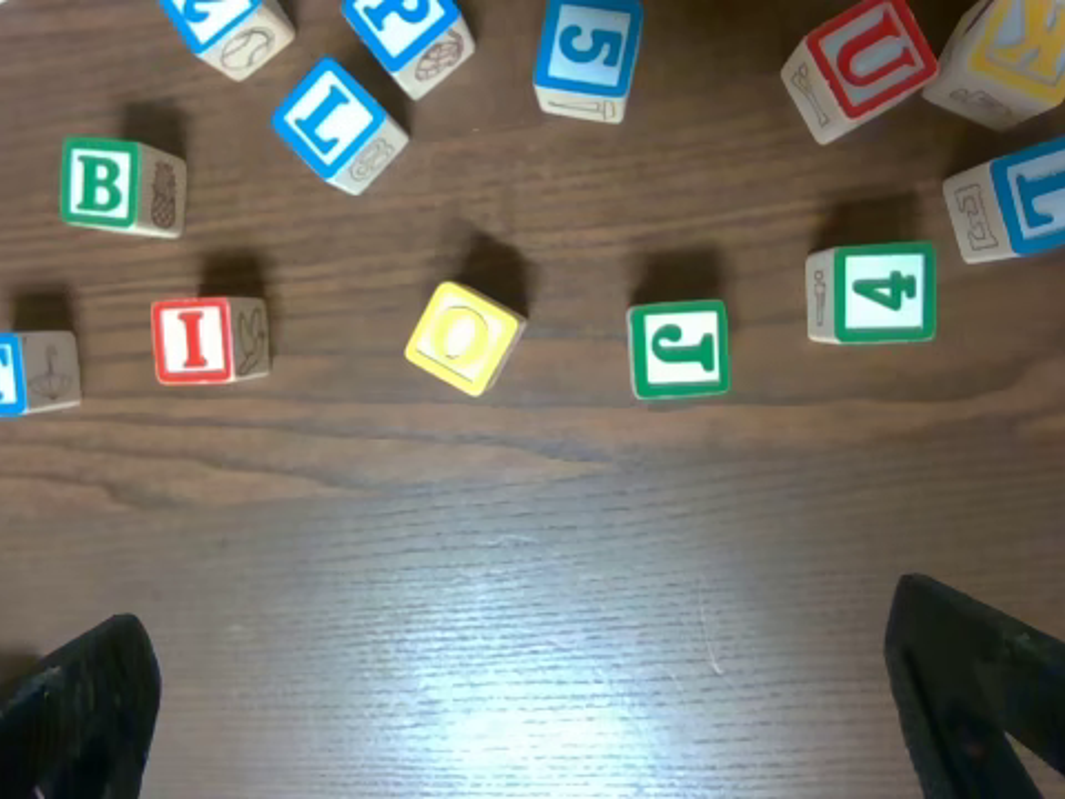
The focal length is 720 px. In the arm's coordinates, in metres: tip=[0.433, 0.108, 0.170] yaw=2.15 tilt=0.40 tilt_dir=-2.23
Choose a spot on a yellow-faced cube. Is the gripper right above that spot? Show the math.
Yellow-faced cube: at (469, 329)
Where the gripper would land: (566, 465)
Offset right in the image ~ -0.030 m
Offset up in the image ~ 0.049 m
Image right, in the arm's axes = (cos(yaw), sin(yaw)) = (cos(2.15), sin(2.15)) = (-0.547, 0.837)
Image up, in the arm's axes = (-sin(yaw), cos(yaw)) = (-0.837, -0.547)
Move = offset right * image right + offset up * image up = -0.030 * (-0.547, 0.837) + 0.049 * (-0.837, -0.547) = (-0.025, -0.052) m
Goal = tip + move = (0.433, 0.108) + (-0.025, -0.052) = (0.408, 0.056) m
Length of the move = sqrt((-0.025)**2 + (-0.052)**2) = 0.058 m
Lined up (within 0.02 m)? 0.058 >= 0.02, so no
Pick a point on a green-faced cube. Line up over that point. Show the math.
Green-faced cube: at (873, 289)
Where the gripper would land: (566, 465)
Offset right in the image ~ 0.095 m
Offset up in the image ~ 0.061 m
Image right, in the arm's axes = (cos(yaw), sin(yaw)) = (cos(2.15), sin(2.15)) = (-0.547, 0.837)
Image up, in the arm's axes = (-sin(yaw), cos(yaw)) = (-0.837, -0.547)
Move = offset right * image right + offset up * image up = 0.095 * (-0.547, 0.837) + 0.061 * (-0.837, -0.547) = (-0.103, 0.046) m
Goal = tip + move = (0.433, 0.108) + (-0.103, 0.046) = (0.330, 0.154) m
Length of the move = sqrt((-0.103)**2 + 0.046**2) = 0.113 m
Lined up before moving (within 0.02 m)? 0.113 >= 0.02, so no
